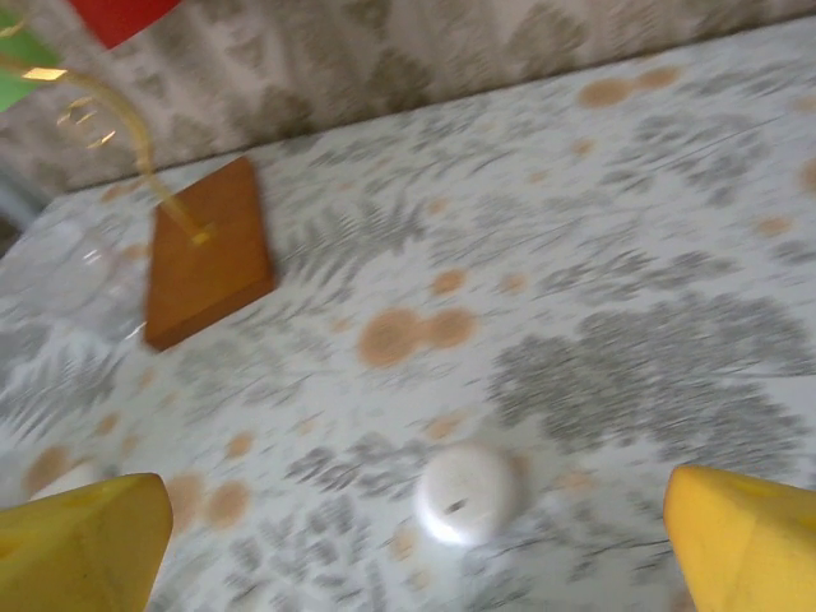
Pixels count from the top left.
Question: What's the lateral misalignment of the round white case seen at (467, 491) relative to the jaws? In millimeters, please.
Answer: right 25 millimetres

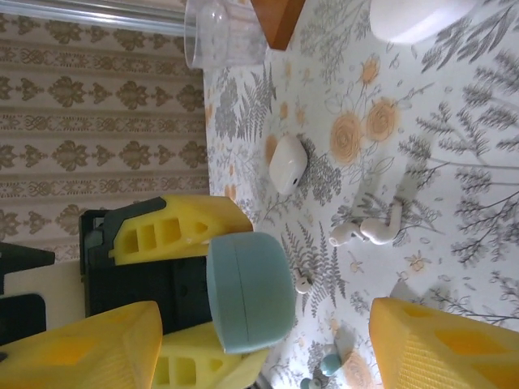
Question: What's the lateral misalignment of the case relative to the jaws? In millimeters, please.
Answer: left 6 millimetres

